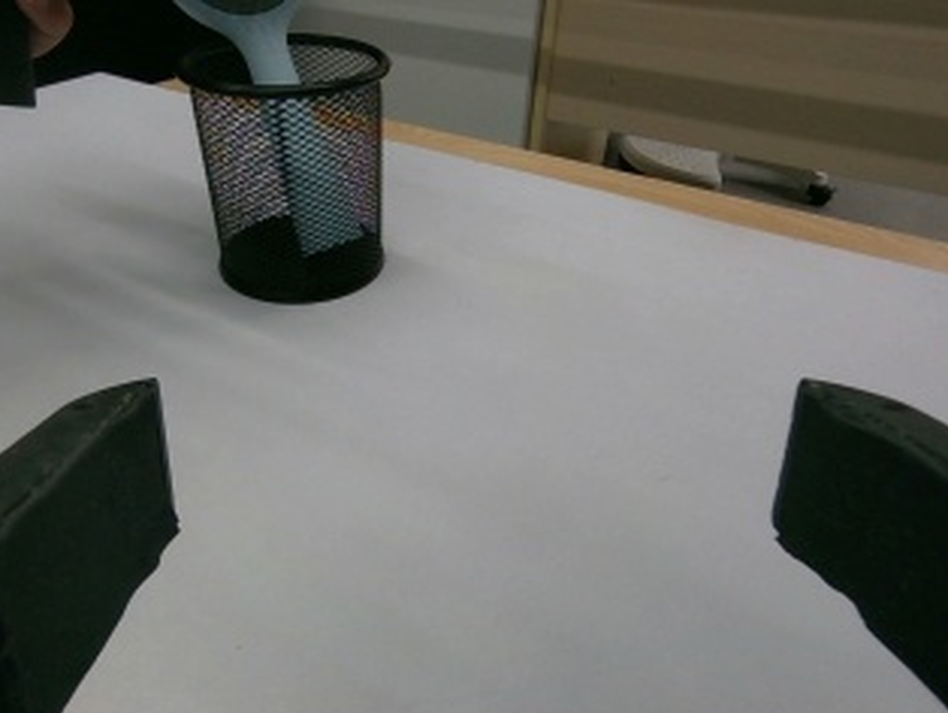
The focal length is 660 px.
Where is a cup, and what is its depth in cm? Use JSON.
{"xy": [357, 149], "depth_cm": 27.9}
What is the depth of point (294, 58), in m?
0.310
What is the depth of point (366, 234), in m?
0.308
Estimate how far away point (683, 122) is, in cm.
134.0
